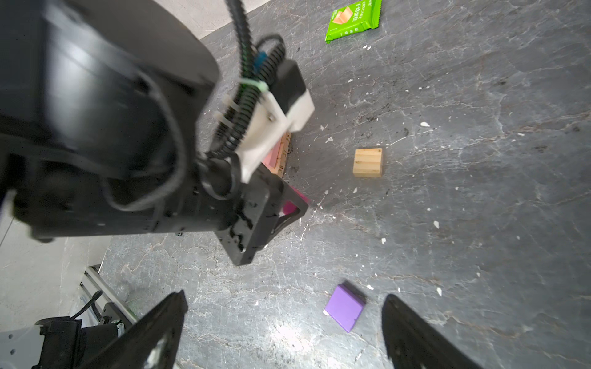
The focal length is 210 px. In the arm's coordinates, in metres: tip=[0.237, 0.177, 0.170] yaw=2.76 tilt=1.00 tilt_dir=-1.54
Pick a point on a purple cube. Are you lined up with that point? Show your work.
Purple cube: pixel (345, 308)
Where the gripper would land, going straight down: (360, 289)
Offset right in the picture ~ -0.013 m
Offset up in the picture ~ -0.016 m
Picture right, in the arm's axes = (cos(yaw), sin(yaw)) = (cos(2.76), sin(2.76)) = (-0.928, 0.372)
Picture up, in the arm's axes = (-sin(yaw), cos(yaw)) = (-0.372, -0.928)
Move = offset right * picture right + offset up * picture up = -0.013 * (-0.928, 0.372) + (-0.016) * (-0.372, -0.928) = (0.018, 0.010) m
Goal = tip + move = (0.237, 0.177) + (0.018, 0.010) = (0.255, 0.187) m
Distance to move = sqrt(0.018**2 + 0.010**2) = 0.021 m
Lined up (within 0.02 m)? 0.021 >= 0.02, so no
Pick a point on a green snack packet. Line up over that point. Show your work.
Green snack packet: pixel (353, 19)
Where the gripper would land, going straight down: (360, 289)
Offset right in the picture ~ 0.048 m (measured parallel to the ground, though from here the point appears left of the landing spot)
Offset up in the picture ~ 0.350 m
Picture right, in the arm's axes = (cos(yaw), sin(yaw)) = (cos(2.76), sin(2.76)) = (-0.928, 0.372)
Picture up, in the arm's axes = (-sin(yaw), cos(yaw)) = (-0.372, -0.928)
Move = offset right * picture right + offset up * picture up = 0.048 * (-0.928, 0.372) + 0.350 * (-0.372, -0.928) = (-0.175, -0.307) m
Goal = tip + move = (0.237, 0.177) + (-0.175, -0.307) = (0.062, -0.130) m
Distance to move = sqrt((-0.175)**2 + (-0.307)**2) = 0.353 m
Already lined up (within 0.02 m)? 0.353 >= 0.02, so no
